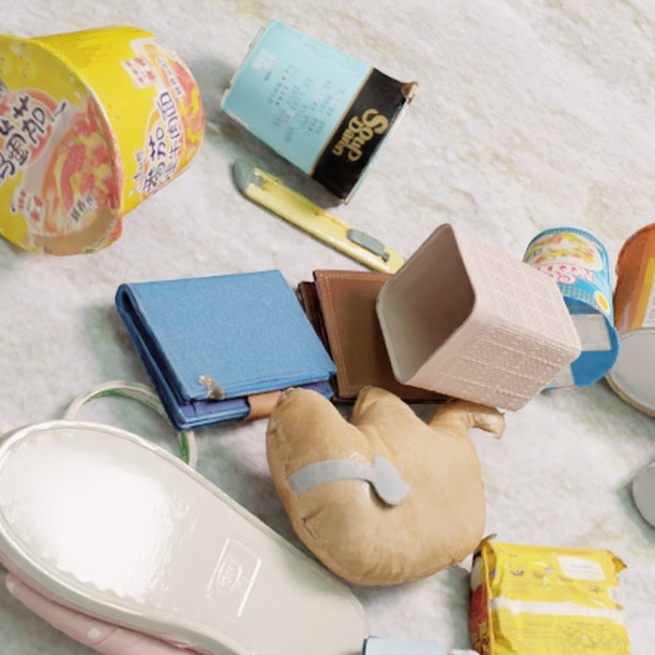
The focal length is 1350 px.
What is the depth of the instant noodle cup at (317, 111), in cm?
101.1
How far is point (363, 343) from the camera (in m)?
0.97
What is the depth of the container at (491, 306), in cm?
95.7
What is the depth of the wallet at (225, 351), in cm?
89.1
